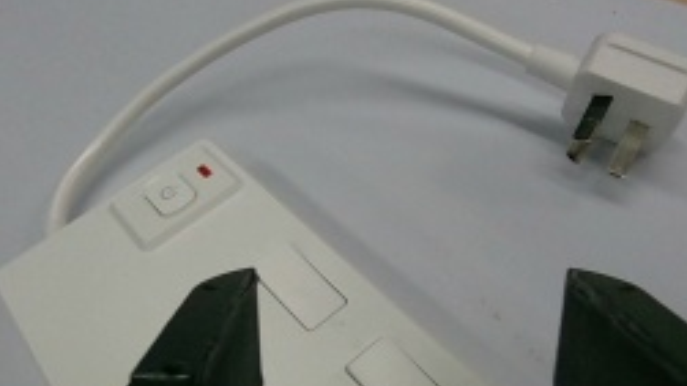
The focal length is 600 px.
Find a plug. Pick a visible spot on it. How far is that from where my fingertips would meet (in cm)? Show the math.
Where the fingertips would meet: at (404, 308), depth ≈ 11.2 cm
Plug: at (633, 83), depth ≈ 18.3 cm
Ahead = object depth − fingertip depth = 18.3 − 11.2 = 7.1 cm
Right of the fingertips ≈ 7.7 cm
Down from the fingertips ≈ -6.5 cm
Distance = √(ahead² + right² + down²) = √(7.1² + 7.7² + (-6.5)²) = 12.3 cm
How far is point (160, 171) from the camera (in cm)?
20.6
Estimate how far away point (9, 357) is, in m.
0.200
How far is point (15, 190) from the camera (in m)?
0.250
